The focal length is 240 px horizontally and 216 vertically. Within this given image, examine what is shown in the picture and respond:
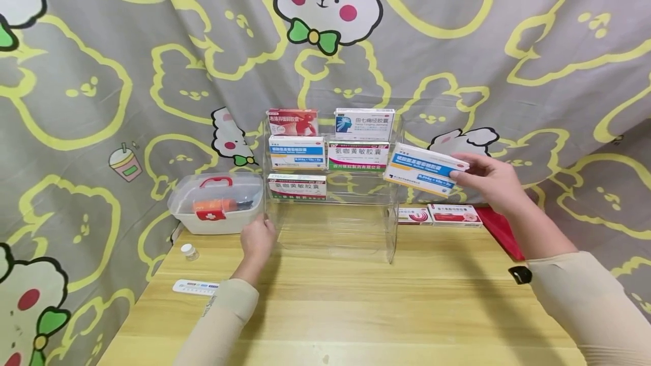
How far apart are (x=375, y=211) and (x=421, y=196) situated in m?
0.154

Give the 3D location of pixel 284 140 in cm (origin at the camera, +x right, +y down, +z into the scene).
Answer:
(-9.1, -10.8, 53.0)

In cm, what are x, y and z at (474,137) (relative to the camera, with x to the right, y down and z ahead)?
(36.4, -12.6, 57.9)

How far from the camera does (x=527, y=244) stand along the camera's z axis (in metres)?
0.344

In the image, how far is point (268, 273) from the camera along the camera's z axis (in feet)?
1.886

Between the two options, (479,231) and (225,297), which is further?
(479,231)

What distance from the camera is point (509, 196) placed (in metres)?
0.349

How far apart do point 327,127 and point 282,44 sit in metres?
0.215

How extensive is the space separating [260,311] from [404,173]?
0.436m

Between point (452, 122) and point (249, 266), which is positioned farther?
point (452, 122)

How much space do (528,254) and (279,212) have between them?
587 mm

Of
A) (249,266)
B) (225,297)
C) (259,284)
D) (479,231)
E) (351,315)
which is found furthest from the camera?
(479,231)

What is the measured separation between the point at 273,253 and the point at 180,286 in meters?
0.220

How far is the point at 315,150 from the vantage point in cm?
53.6

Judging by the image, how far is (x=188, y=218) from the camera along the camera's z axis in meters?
0.628

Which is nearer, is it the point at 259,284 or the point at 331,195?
the point at 259,284

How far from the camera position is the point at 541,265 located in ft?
1.017

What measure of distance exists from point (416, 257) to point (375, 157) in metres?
0.306

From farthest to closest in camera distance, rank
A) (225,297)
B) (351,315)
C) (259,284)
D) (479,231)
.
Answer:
(479,231), (259,284), (351,315), (225,297)

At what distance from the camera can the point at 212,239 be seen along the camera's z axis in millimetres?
668

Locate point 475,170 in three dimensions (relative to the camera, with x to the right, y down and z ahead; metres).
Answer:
(0.264, -0.026, 0.417)

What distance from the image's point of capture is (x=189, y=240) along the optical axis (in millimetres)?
668

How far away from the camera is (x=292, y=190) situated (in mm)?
556
